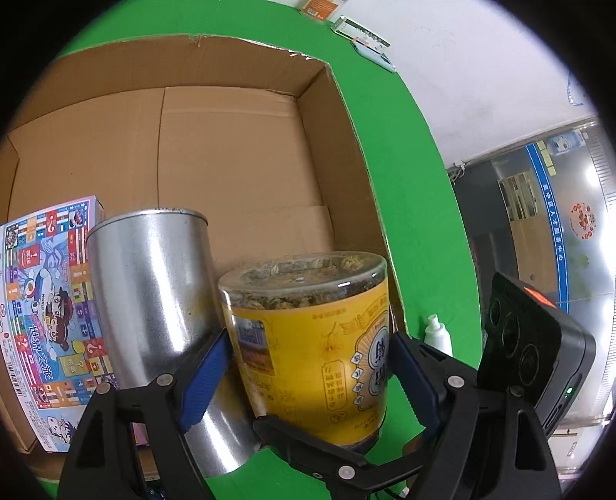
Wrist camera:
does the open cardboard box at pixel (231, 154) sit further than 9.5 cm away from the lens
Answer yes or no.
yes
Judging from the image, how far is the point at (198, 168) from the green worktop at pixel (424, 192)?
approx. 40 cm
I'd like the distance from the camera to the point at (198, 168).
approx. 18 cm
Find which of the small white bottle at pixel (437, 335) and the green worktop at pixel (424, 192) lies farther from the camera.
the green worktop
Does the point at (169, 88) lie farther from the camera than the point at (507, 189)? Answer yes or no.
no
closest to cam between the point at (271, 130) and the point at (414, 349)?
the point at (414, 349)
Say the depth of the point at (224, 143).
approx. 20 cm
Let me know the depth of the point at (411, 242).
approx. 36 cm
